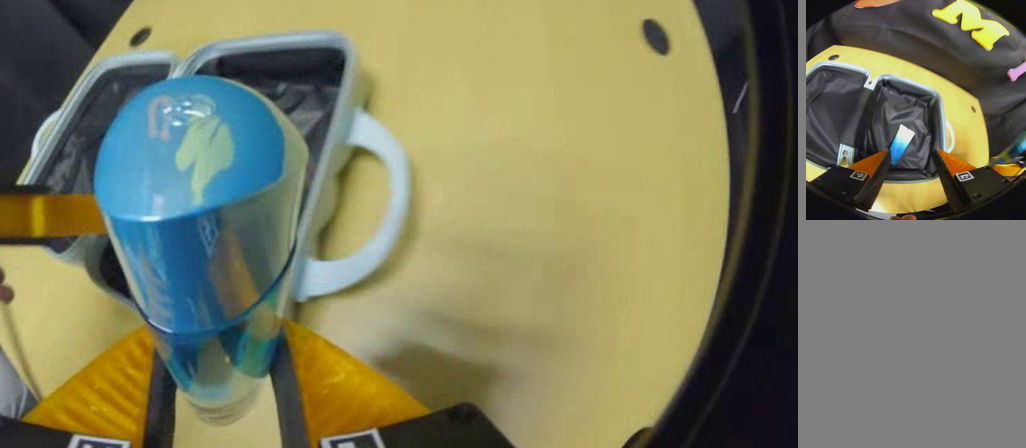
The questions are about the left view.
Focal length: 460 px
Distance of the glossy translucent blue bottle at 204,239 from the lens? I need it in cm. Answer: 6.0 centimetres
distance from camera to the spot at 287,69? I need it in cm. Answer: 42.0 centimetres
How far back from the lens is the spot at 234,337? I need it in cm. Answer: 8.5 centimetres
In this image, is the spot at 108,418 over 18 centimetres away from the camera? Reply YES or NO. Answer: NO
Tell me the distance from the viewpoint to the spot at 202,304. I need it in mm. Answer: 71 millimetres
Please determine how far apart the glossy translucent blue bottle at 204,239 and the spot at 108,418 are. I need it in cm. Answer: 5.9 centimetres
